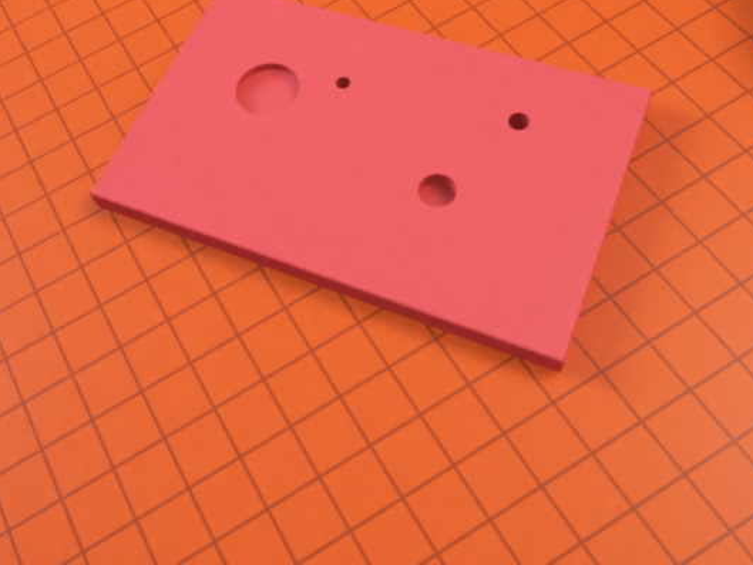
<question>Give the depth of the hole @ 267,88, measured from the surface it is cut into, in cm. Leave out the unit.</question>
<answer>0.3</answer>
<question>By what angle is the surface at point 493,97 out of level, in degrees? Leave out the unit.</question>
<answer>0</answer>
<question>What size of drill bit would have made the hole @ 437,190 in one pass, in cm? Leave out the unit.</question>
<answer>1.1</answer>
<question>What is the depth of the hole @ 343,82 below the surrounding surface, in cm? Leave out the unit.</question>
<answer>0.4</answer>
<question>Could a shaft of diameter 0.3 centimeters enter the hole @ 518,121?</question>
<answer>yes</answer>
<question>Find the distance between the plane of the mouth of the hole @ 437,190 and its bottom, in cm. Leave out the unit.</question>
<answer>0.5</answer>
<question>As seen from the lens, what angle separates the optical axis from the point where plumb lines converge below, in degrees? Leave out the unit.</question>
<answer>25</answer>
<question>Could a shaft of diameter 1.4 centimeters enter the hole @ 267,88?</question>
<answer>yes</answer>
